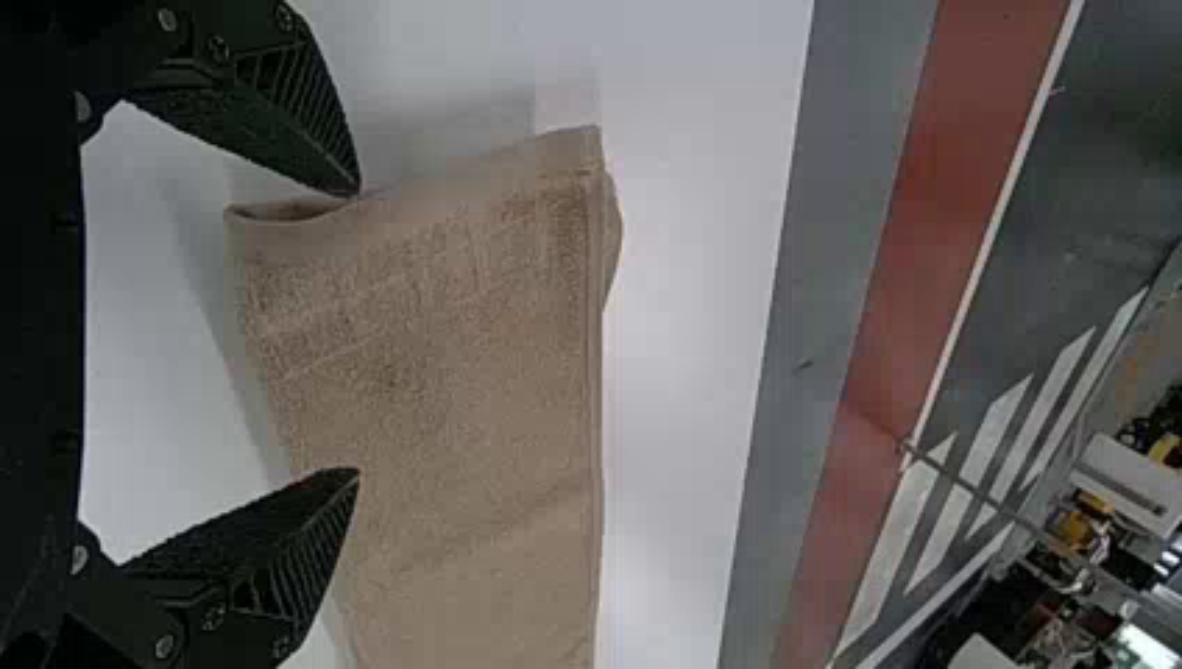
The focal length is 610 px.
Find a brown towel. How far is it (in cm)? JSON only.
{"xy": [425, 288], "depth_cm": 26.2}
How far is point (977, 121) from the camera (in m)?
2.118
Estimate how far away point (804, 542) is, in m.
3.090
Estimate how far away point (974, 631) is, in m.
6.875
